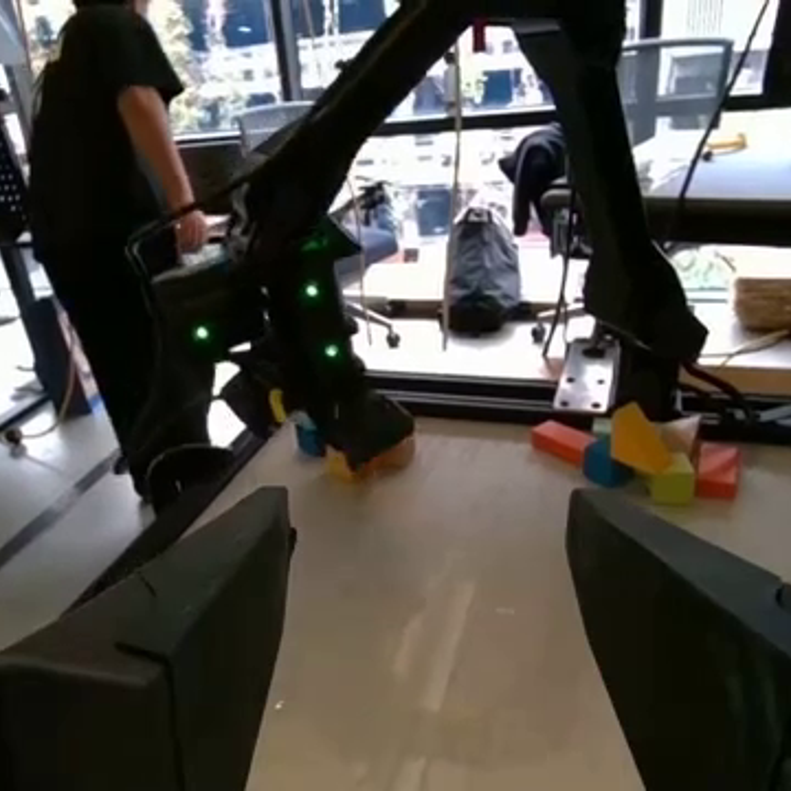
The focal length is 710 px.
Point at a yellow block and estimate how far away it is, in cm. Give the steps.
Pixel: (638, 447)
Edge pixels: (613, 417), (660, 472)
Apparent size = √((660 - 613)² + (472 - 417)²) = 72 px
True size ≈ 5.8 cm
Distance from the camera = focal length · true size / apparent size = 710 · 5.8 / 72 = 57.2 cm
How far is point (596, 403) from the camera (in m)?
0.697
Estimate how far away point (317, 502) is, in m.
0.628
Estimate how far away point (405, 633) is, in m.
0.477
